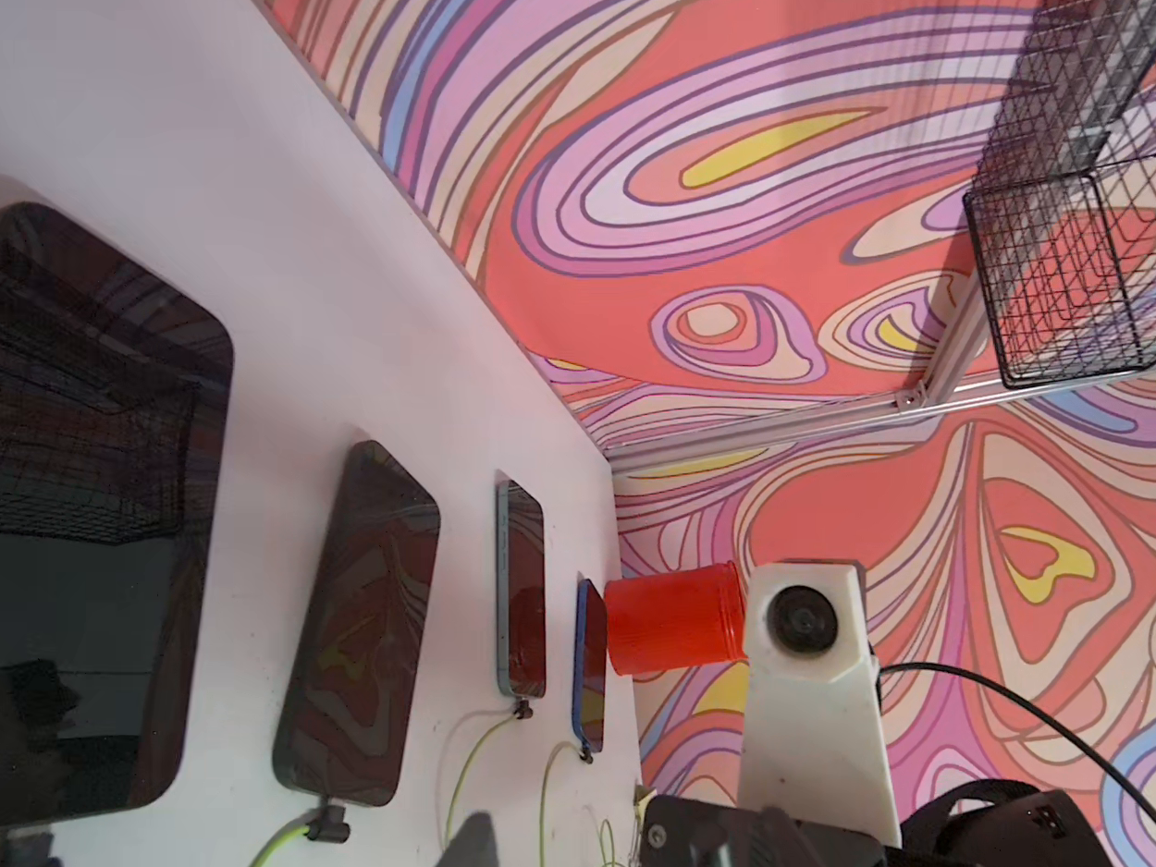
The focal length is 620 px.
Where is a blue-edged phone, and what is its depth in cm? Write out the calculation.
Pixel: (591, 607)
Edges: (586, 749), (594, 584)
Apparent size = √((594 − 586)² + (749 − 584)²) = 165 px
True size ≈ 15.0 cm
Depth = focal length × true size / apparent size = 620 × 15.0 / 165 = 56.4 cm
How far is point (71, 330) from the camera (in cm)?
17.2
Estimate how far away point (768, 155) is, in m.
0.465
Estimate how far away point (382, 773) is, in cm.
27.3
